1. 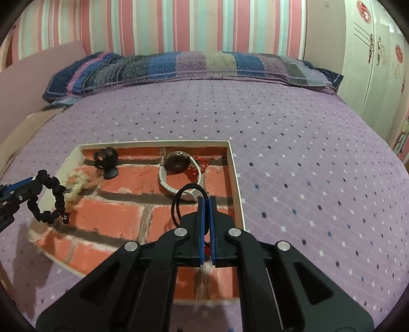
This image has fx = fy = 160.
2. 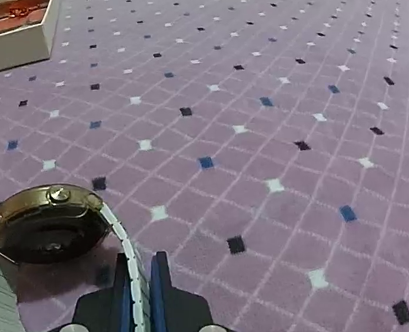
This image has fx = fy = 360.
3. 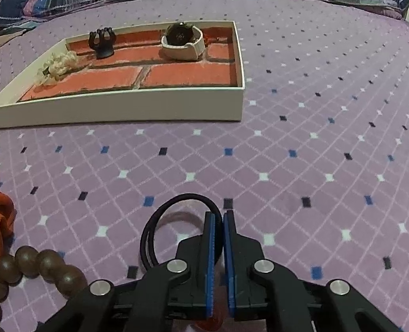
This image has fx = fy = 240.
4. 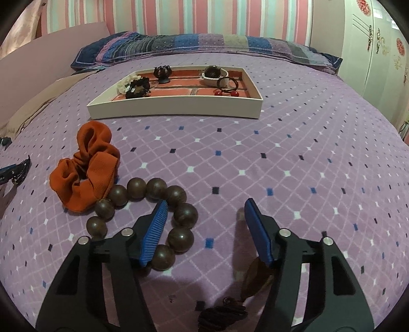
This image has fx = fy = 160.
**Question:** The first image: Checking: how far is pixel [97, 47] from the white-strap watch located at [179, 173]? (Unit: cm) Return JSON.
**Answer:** {"answer_cm": 180.2}

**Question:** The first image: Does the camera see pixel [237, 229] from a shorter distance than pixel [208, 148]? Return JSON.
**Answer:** {"answer": true}

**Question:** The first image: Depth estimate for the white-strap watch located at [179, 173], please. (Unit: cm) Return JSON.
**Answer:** {"answer_cm": 26.0}

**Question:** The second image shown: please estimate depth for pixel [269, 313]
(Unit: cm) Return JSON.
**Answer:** {"answer_cm": 11.8}

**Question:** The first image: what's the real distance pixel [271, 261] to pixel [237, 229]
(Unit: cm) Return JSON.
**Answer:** {"answer_cm": 2.6}

